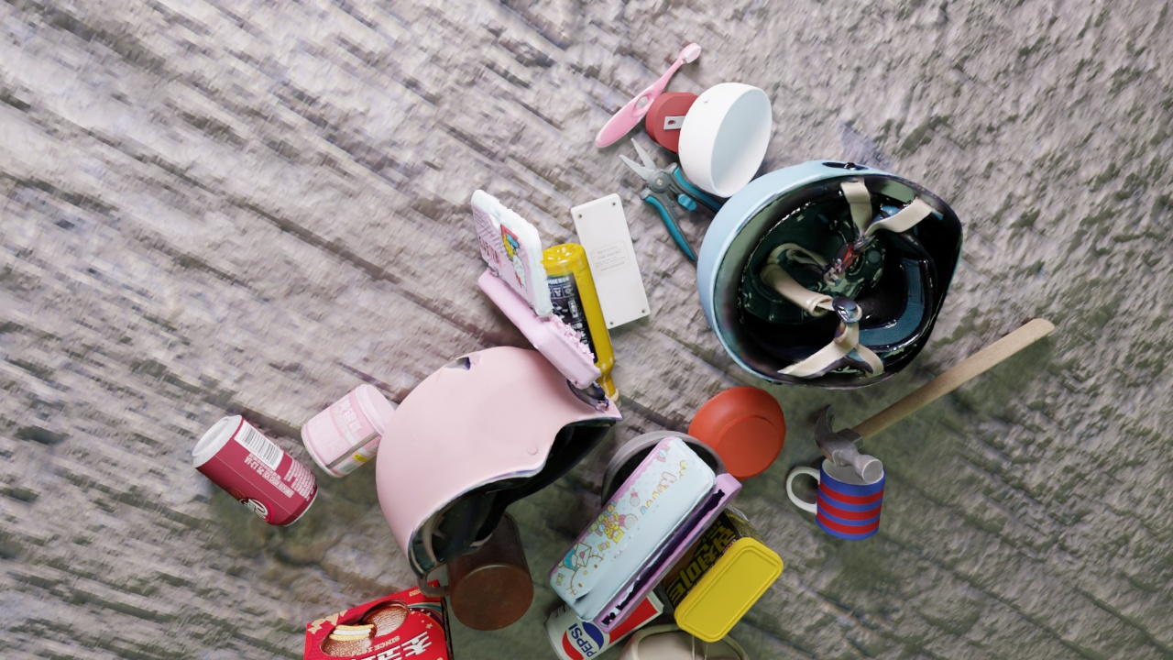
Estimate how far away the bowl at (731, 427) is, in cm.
97.0
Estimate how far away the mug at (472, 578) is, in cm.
91.0
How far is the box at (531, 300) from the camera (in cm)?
74.8
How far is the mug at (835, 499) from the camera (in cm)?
101.7
